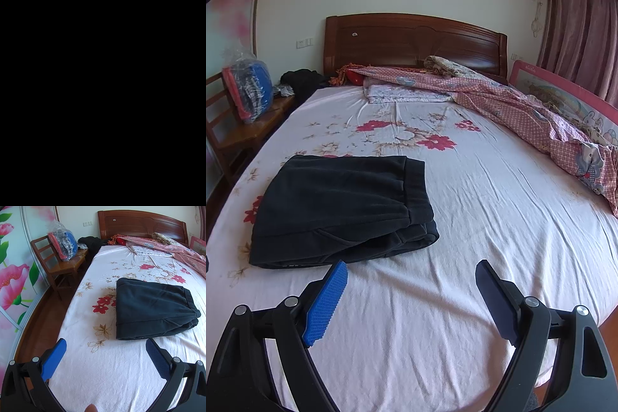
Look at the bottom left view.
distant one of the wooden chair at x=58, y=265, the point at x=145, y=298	wooden chair at x=58, y=265
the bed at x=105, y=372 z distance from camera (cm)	20.9
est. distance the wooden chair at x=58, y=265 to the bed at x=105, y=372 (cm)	116.0
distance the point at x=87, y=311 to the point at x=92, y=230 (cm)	175.9
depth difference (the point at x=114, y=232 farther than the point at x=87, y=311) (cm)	92.4
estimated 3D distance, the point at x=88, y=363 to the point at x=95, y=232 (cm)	192.4
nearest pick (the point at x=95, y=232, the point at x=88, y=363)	point at x=88, y=363
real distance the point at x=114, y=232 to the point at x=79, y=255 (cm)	83.0
